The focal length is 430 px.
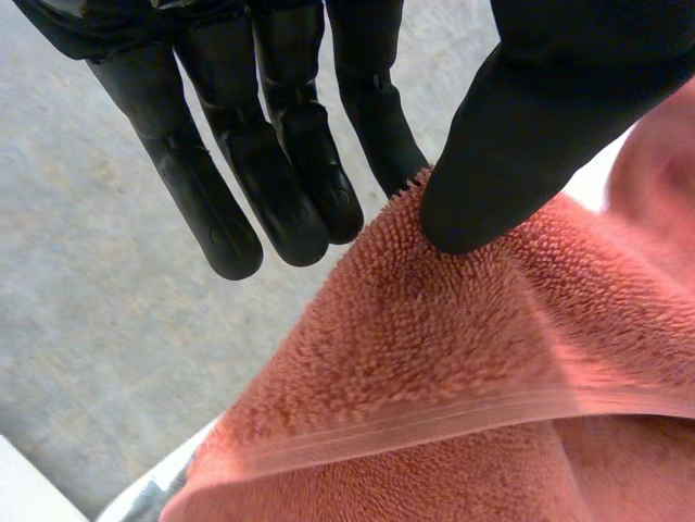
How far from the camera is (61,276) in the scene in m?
0.61

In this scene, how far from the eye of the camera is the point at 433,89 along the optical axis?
2.635 feet

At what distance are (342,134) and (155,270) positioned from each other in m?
0.38

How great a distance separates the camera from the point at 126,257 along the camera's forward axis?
640mm

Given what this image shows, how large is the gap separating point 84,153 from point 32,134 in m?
0.07

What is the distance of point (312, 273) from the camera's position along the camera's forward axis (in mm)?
743

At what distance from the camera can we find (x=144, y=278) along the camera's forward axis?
2.133 feet

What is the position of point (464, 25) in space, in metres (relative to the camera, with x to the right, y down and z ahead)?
(0.223, -0.462, 0.817)

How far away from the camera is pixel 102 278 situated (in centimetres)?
63.0

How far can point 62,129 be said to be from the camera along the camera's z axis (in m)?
0.60

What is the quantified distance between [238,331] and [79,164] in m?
0.34

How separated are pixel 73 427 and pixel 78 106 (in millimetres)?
472

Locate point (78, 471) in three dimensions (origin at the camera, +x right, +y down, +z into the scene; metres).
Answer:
(-0.405, 0.310, 0.634)

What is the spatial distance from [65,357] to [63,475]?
0.18 meters

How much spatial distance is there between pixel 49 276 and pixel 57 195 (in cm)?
11.7

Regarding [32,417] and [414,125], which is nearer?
[32,417]

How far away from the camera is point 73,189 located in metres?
0.61

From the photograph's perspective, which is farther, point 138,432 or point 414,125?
point 414,125

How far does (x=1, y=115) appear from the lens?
57.7 cm

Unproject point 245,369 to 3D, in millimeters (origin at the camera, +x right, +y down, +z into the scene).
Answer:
(-172, 175, 713)
